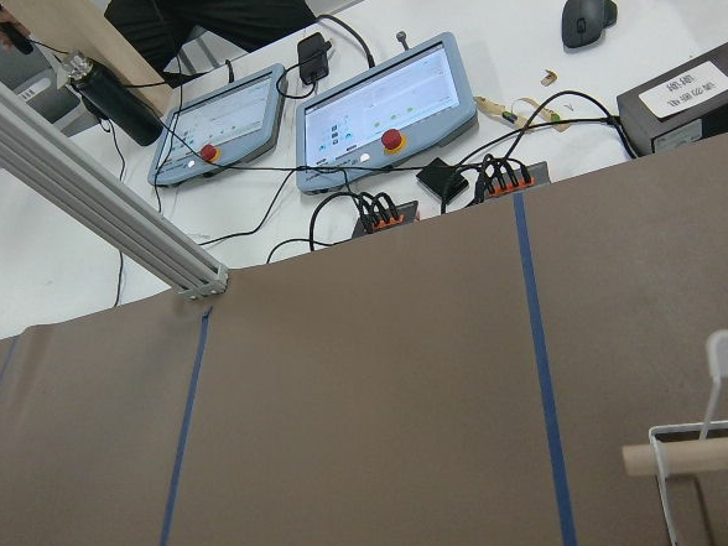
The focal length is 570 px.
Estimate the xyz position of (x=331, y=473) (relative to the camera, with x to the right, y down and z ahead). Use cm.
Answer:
(-3.1, 18.7, 53.7)

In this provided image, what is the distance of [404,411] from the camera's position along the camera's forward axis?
53.5cm

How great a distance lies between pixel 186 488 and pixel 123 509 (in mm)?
87

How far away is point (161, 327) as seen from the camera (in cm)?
75.6

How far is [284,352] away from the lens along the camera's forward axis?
638mm

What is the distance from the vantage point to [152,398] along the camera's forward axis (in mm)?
697

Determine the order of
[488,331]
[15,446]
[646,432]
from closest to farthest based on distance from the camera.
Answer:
1. [646,432]
2. [488,331]
3. [15,446]

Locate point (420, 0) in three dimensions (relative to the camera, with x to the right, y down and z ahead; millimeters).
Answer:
(105, -507, 1056)

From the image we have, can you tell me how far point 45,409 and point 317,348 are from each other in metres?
0.431

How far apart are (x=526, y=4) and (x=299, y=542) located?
843 millimetres

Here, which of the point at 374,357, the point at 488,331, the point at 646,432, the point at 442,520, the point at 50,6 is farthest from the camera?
the point at 50,6

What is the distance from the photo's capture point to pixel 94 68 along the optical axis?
1137 millimetres

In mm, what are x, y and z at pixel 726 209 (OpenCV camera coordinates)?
(311, -54, 491)

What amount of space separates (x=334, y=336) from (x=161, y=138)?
77.6 centimetres

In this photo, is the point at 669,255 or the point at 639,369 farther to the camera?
the point at 669,255

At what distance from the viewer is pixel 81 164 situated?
0.559 m

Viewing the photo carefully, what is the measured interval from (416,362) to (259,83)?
0.770 meters

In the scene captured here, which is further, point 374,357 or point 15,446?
point 15,446

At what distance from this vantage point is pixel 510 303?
1.773 feet

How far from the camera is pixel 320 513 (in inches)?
20.54

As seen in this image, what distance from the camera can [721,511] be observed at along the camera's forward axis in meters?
0.383

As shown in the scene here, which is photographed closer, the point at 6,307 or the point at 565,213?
the point at 565,213

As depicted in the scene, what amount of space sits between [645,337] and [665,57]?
1.483 feet
